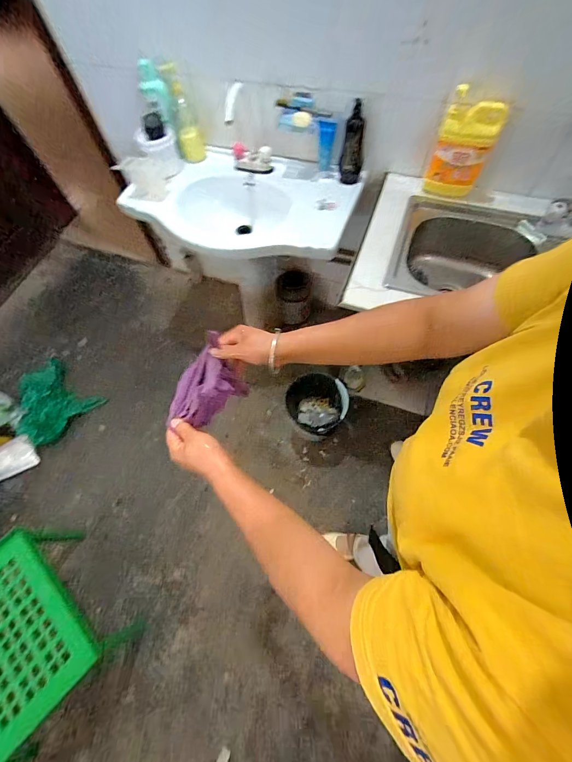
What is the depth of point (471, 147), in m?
0.812
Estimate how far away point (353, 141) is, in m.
0.923
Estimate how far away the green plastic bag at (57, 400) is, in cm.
149.2
